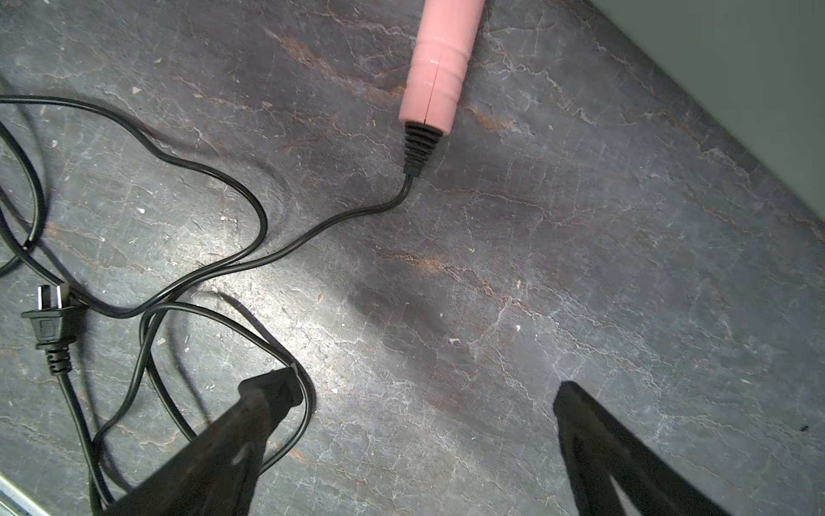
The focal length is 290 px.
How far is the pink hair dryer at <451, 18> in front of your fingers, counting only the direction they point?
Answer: 0.134 m.
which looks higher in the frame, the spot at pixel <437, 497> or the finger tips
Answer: The finger tips.
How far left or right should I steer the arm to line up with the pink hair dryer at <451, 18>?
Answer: 0.023 m right.
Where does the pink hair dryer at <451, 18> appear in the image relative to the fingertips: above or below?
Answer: Above.
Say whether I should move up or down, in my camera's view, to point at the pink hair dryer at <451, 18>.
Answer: Up.
